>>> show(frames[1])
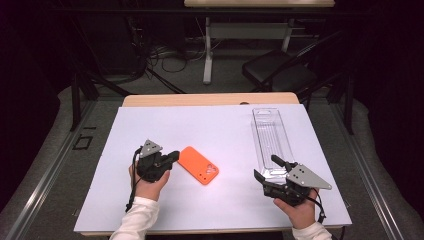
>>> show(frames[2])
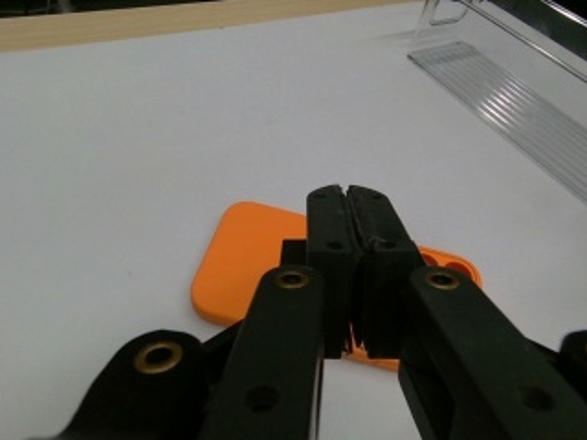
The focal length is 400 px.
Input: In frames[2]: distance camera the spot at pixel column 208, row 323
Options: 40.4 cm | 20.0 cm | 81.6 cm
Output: 20.0 cm
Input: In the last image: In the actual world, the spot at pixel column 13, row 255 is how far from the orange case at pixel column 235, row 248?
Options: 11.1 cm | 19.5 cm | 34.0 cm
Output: 11.1 cm
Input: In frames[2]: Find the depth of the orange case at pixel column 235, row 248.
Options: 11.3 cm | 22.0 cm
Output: 22.0 cm
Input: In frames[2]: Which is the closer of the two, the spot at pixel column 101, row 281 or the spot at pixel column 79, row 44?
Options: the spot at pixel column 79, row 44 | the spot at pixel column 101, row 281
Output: the spot at pixel column 101, row 281
